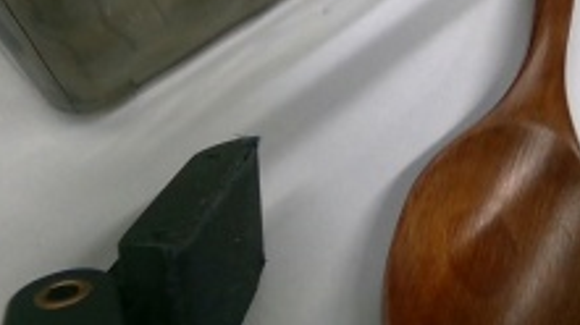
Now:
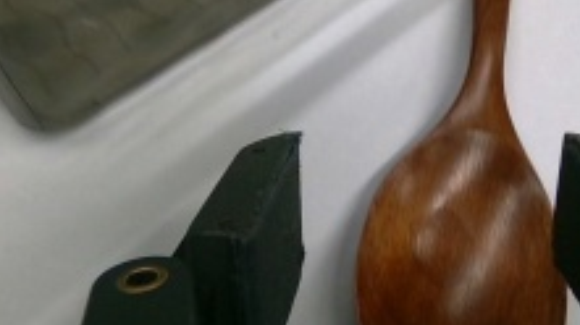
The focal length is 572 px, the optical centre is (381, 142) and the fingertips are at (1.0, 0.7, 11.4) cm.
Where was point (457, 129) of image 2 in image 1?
[510, 121]
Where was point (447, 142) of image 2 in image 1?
[497, 134]
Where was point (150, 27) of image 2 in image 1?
[192, 1]
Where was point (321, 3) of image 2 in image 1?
out of view
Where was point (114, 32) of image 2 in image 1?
[152, 6]
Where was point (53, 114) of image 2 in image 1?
[87, 94]
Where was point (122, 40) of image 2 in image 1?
[161, 15]
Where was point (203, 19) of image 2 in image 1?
out of view
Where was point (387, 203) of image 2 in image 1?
[425, 196]
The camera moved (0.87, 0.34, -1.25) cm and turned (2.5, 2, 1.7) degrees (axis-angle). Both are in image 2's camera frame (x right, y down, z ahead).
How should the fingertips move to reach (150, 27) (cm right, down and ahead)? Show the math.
Same point in image 1: (192, 1)
Lens distortion: small
Corrected for the turn = (192, 1) rotated by (-2.5, -2, -1.7) degrees = (168, 32)
Shift in x = 168 - 150 = 18 px
Pixels from centre = 168 - 381 = -213 px
Depth = (focal length × move right - pixels from centre × move ahead) / shift = (572 × 0.87 - (-213) × (-1.25)) / 18 = (497.64 - 266.25) / 18 = 231.39 / 18 = 12.9 cm
Right of the camera = (x - centre x) × depth / focal length = (150 - 381) × 12.9 / 572 = -5.2 cm
Down from the camera = (y - centre y) × depth / focal length = (27 - 142) × 12.9 / 572 = -2.6 cm
Offset = (right, down, depth) - fingertips = (-5.2, -2.6, 12.9) - (1.0, 0.7, 11.4) = (-6.2, -3.3, 1.5) cm
Between the fingers? no
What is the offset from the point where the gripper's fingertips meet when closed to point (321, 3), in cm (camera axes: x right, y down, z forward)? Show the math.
Same point in image 1: out of view, so can't triangulate
Depth ≈ 16.0 cm
Right of the camera = (x - centre x) × depth / focal length = (321 - 381) × 16.0 / 572 = -1.7 cm
Down from the camera = (y - centre y) × depth / focal length = (3 - 142) × 16.0 / 572 = -3.9 cm
Offset = (right, down, depth) - fingertips = (-1.7, -3.9, 16.0) - (1.0, 0.7, 11.4) = (-2.7, -4.6, 4.6) cm
Between the fingers? no
